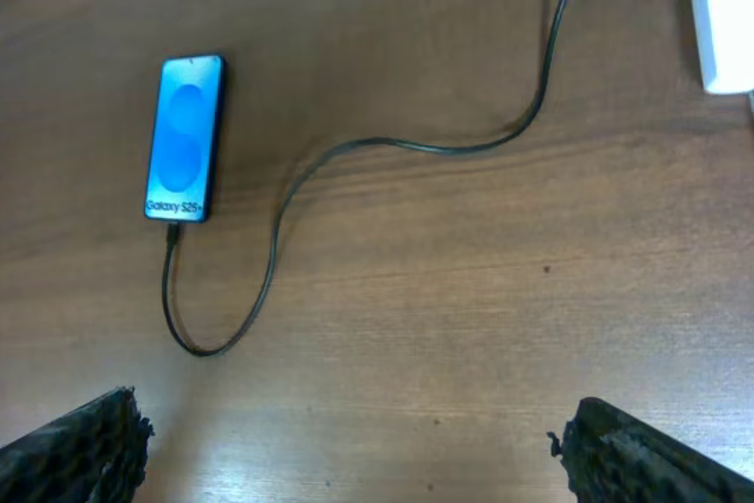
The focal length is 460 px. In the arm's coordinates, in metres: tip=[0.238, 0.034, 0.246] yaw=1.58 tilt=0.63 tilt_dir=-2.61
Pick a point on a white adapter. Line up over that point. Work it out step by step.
White adapter: pixel (751, 32)
Spot straight below the gripper: (477, 333)
Gap right in the picture ≈ 0.166 m
Gap up in the picture ≈ 0.180 m
Picture right, in the arm's axes = (cos(yaw), sin(yaw)) = (cos(1.58), sin(1.58)) = (-0.009, 1.000)
Picture up, in the arm's axes = (-sin(yaw), cos(yaw)) = (-1.000, -0.009)
Move = gap right * picture right + gap up * picture up = 0.166 * (-0.009, 1.000) + 0.180 * (-1.000, -0.009) = (-0.181, 0.164) m
New position = tip + move = (0.238, 0.034) + (-0.181, 0.164) = (0.057, 0.198) m
Distance to move = sqrt((-0.181)^2 + 0.164^2) = 0.244 m
Lined up to begin with (within 0.02 m)? 0.244 >= 0.02, so no
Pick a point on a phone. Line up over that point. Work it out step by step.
Phone: pixel (190, 91)
Spot straight below the gripper: (477, 333)
Gap right in the picture ≈ -0.259 m
Gap up in the picture ≈ 0.220 m
Picture right, in the arm's axes = (cos(yaw), sin(yaw)) = (cos(1.58), sin(1.58)) = (-0.009, 1.000)
Picture up, in the arm's axes = (-sin(yaw), cos(yaw)) = (-1.000, -0.009)
Move = gap right * picture right + gap up * picture up = -0.259 * (-0.009, 1.000) + 0.220 * (-1.000, -0.009) = (-0.218, -0.261) m
New position = tip + move = (0.238, 0.034) + (-0.218, -0.261) = (0.020, -0.227) m
Distance to move = sqrt((-0.218)^2 + (-0.261)^2) = 0.340 m
Lined up to begin with (within 0.02 m)? 0.340 >= 0.02, so no
